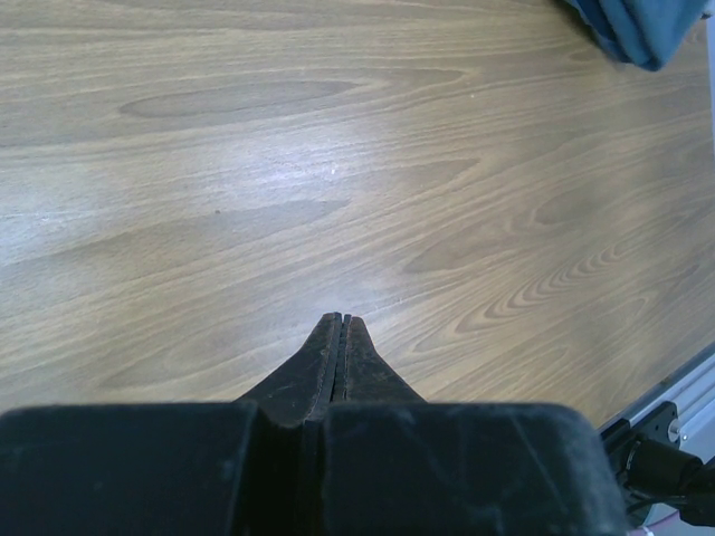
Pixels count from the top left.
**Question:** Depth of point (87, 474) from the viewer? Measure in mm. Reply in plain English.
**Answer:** 31 mm, roughly.

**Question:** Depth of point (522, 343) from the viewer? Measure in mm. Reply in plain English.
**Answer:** 420 mm, roughly.

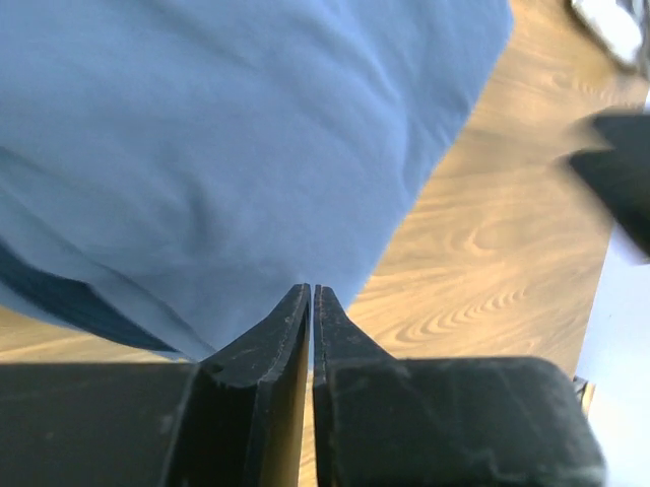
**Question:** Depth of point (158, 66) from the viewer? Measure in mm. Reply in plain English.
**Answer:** 154 mm, roughly.

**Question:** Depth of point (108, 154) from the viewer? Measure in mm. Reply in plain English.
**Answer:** 149 mm, roughly.

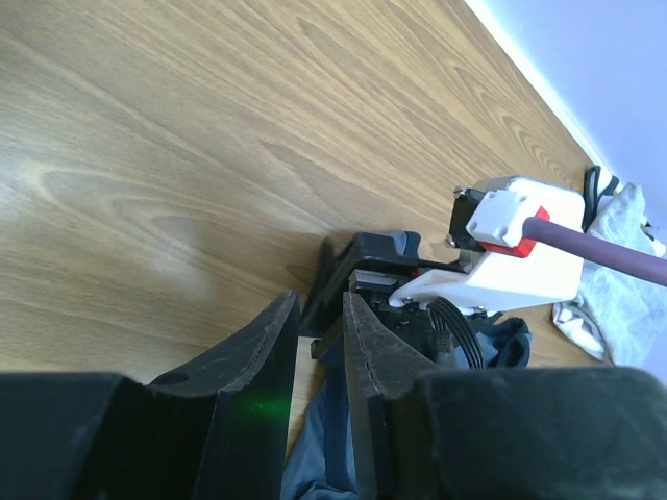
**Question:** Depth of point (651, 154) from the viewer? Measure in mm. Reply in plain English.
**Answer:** 559 mm, roughly.

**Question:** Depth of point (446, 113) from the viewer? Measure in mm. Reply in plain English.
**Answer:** 389 mm, roughly.

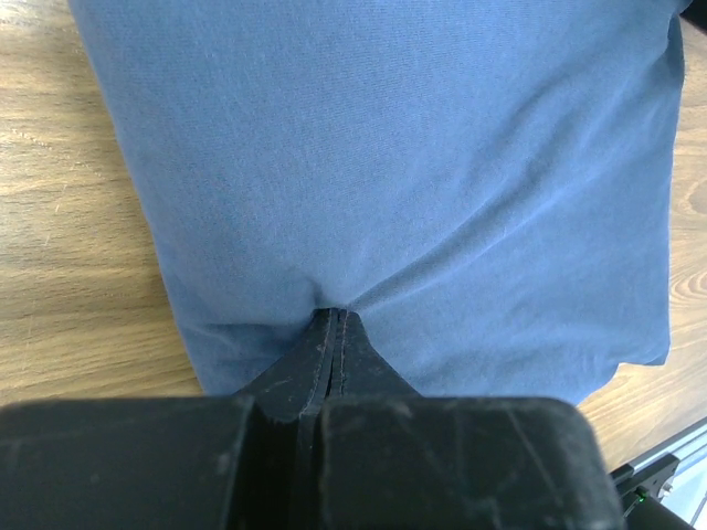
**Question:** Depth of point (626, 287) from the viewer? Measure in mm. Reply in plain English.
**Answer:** 236 mm, roughly.

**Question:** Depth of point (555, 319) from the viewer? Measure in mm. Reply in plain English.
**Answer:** 211 mm, roughly.

